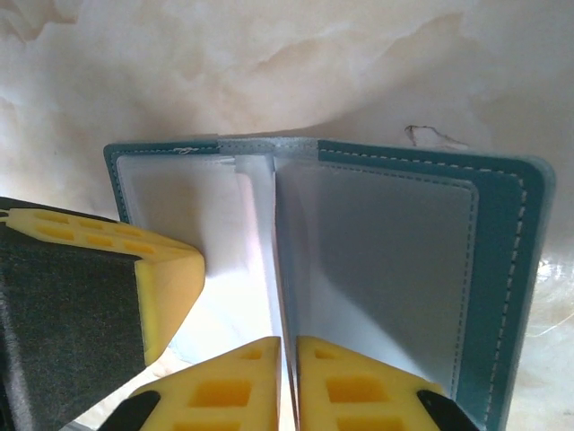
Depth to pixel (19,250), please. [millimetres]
Maybe 82 mm.
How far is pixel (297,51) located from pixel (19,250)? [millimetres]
90 mm
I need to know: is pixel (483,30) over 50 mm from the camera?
Yes
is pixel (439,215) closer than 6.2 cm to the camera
No
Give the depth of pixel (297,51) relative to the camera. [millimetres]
104 mm from the camera.
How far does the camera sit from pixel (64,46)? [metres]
Estimated at 0.141 m.
